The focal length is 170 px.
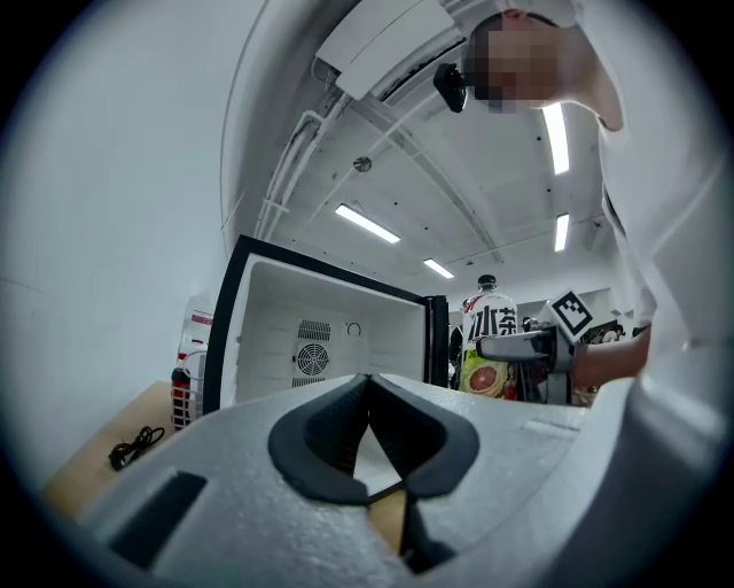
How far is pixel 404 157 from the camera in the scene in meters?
2.134

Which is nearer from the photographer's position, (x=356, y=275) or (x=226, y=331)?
(x=226, y=331)

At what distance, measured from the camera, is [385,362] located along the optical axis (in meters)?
0.458

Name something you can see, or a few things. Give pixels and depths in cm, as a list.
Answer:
- round vent (312, 358): 42.9 cm
- bottle (486, 316): 20.5 cm

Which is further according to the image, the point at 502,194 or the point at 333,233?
the point at 333,233

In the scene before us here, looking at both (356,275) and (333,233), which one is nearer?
(356,275)

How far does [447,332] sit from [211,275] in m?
2.601

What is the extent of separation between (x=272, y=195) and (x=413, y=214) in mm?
2590

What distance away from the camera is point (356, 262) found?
5.534 m

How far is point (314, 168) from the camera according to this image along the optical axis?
2.415 metres

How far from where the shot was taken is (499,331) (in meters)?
0.191

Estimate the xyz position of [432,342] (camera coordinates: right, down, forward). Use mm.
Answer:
(153, 119, 382)

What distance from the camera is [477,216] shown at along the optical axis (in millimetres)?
2870

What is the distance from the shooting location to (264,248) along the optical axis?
21.5 cm

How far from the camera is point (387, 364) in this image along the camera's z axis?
452 millimetres

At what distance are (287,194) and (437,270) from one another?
3474 millimetres

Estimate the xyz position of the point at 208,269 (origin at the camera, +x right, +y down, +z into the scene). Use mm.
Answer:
(-1798, -256, 1536)

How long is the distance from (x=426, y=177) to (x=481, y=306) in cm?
299.2
